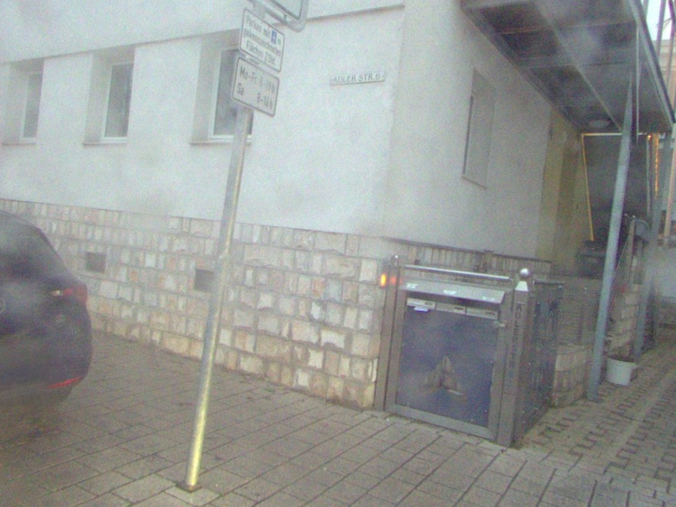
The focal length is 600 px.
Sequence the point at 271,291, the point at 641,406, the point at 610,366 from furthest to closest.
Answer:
the point at 610,366
the point at 641,406
the point at 271,291

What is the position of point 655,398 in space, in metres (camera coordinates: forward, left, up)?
(8.02, -4.07, -1.80)

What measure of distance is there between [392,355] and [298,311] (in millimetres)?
982

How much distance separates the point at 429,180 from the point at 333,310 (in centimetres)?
158

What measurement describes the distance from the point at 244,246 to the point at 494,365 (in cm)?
267

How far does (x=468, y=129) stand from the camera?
261 inches

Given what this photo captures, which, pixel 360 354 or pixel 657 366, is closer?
pixel 360 354

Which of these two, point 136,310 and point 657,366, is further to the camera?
point 657,366

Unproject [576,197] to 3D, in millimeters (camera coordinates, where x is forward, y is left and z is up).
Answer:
(11445, -4390, 997)

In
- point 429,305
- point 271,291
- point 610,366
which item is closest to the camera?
point 429,305

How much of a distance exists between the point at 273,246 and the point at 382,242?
1.18 meters

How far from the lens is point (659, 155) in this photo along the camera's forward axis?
1188 centimetres

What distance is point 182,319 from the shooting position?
649 cm

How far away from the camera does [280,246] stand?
5.84 m

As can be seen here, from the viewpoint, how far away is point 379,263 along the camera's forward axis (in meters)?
5.29

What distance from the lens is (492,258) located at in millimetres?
7318

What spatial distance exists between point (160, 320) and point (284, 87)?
158 inches

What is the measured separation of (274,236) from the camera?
5.89 metres

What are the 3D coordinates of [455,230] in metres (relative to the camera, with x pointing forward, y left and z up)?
(6.67, -1.27, 0.24)

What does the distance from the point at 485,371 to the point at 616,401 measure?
323 centimetres

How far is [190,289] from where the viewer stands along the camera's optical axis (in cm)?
649

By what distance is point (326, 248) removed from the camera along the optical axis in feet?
18.3

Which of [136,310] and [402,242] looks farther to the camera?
[136,310]
